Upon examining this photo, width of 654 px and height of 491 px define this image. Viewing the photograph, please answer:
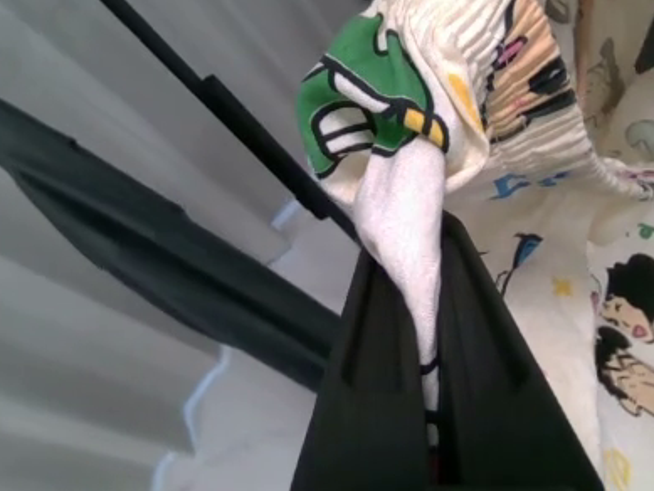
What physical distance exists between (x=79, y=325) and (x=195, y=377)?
364 mm

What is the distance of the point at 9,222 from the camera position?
1.098 meters

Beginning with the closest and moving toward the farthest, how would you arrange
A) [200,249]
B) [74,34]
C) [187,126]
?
[200,249] → [74,34] → [187,126]

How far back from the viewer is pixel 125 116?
1.207 m

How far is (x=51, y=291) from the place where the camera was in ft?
3.835

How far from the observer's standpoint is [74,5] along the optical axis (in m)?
1.122

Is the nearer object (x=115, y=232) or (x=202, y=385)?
(x=115, y=232)

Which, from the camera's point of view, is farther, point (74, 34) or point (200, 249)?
point (74, 34)

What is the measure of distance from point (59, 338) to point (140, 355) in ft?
0.652

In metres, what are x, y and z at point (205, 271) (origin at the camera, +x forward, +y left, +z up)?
(0.651, 0.139, -0.031)

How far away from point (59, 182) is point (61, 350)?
2.554 ft

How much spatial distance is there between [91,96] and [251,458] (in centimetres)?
88.5

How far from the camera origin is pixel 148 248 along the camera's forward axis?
59.8 cm

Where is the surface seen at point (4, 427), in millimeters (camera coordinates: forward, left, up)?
(1129, 640, -364)

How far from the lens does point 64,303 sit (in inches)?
46.88

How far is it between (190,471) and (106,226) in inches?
40.57

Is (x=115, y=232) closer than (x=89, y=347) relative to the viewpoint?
Yes

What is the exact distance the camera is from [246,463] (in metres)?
1.321

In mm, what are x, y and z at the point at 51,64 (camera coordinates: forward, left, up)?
(1083, 530, 349)

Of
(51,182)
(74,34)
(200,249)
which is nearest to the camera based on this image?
(51,182)

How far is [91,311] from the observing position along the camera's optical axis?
4.046ft

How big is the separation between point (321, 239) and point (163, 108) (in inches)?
21.56

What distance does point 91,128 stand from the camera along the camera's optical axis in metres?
1.164
